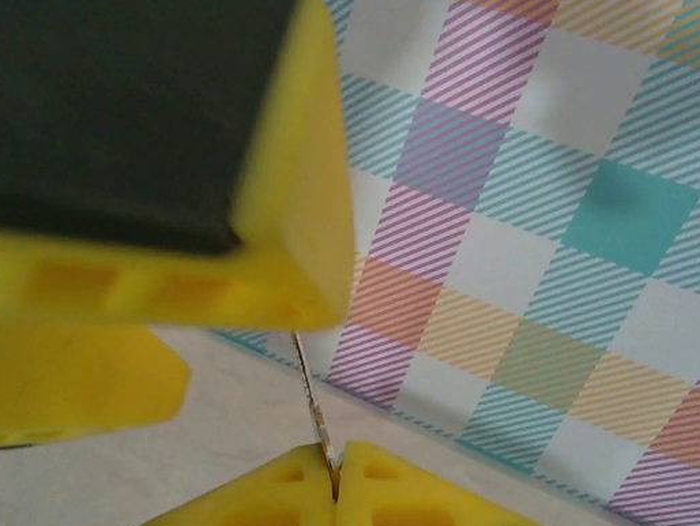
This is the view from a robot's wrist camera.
Estimate how far from the lens the point at [654, 171] is.
A. 24.6 centimeters B. 95.8 centimeters C. 48.5 centimeters

C.

The point at [447, 293] closer than the point at [260, 146]?
A. No B. Yes

A.

Say the depth of the point at [380, 390].
A. 125.9 centimeters B. 64.8 centimeters

B.

please estimate depth for the point at [636, 353]
A. 96.6 centimeters B. 54.6 centimeters

B.

is the point at [234, 450] further away than 90 centimeters from cam
A. Yes B. No

B.

The point at [480, 444] to the point at [380, 390], how far?
A. 13.2 centimeters B. 20.3 centimeters

A.

At what distance from the camera does the point at [480, 444] appear?
A. 121.1 centimeters B. 17.3 centimeters C. 63.3 centimeters D. 33.1 centimeters

C.

Calculate the distance from the point at [447, 293] to the point at [234, 450].
A. 27.2 centimeters B. 9.2 centimeters C. 5.3 centimeters D. 15.8 centimeters

A.

